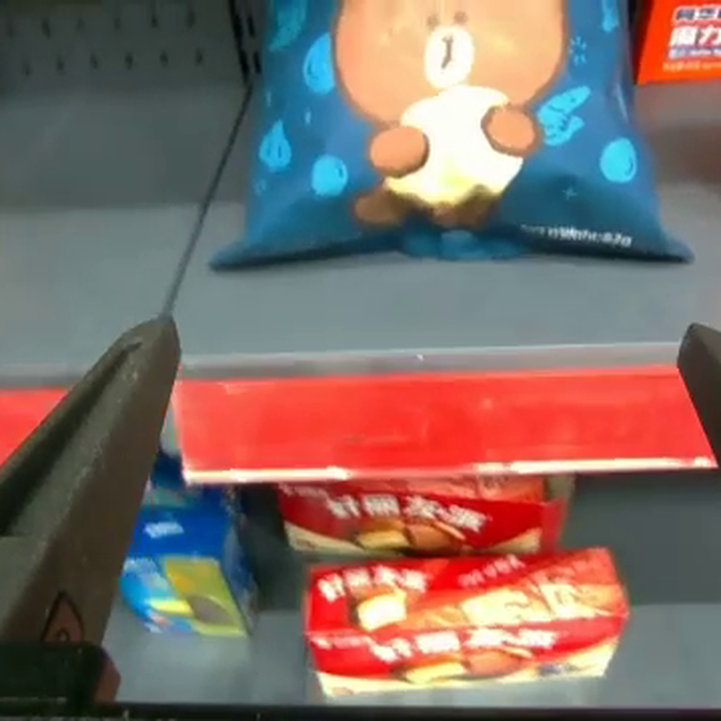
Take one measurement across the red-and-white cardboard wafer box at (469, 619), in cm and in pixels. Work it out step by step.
True size ≈ 22.2 cm
Endpoints: (305, 631), (626, 609)
Apparent size = √((626 - 305)² + (631 - 609)²) = 322 px
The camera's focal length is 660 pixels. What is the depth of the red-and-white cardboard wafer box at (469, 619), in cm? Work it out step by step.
Depth = focal length × true size / apparent size = 660 × 22.2 / 322 = 45.5 cm
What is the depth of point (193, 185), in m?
0.354
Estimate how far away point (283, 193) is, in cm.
25.5
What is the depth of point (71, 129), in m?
0.412
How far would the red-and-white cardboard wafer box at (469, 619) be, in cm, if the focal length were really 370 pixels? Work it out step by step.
Depth = focal length × true size / apparent size = 370 × 22.2 / 322 = 25.5 cm
